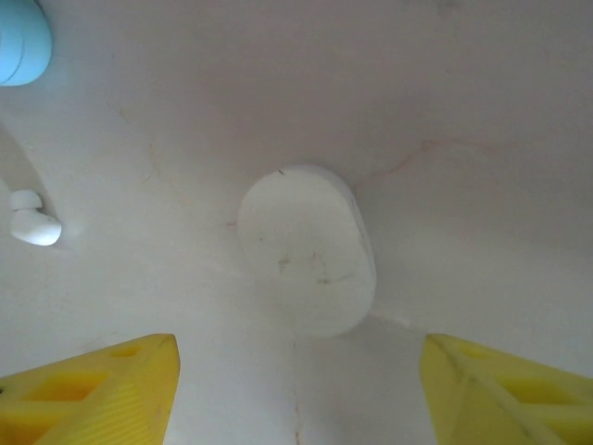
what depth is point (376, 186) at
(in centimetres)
13.1 cm

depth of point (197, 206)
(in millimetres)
151 mm

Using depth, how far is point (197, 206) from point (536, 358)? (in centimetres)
14.3 cm

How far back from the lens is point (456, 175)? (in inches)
4.9 in

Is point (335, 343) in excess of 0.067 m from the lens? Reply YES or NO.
YES

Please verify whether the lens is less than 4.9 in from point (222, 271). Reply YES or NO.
NO

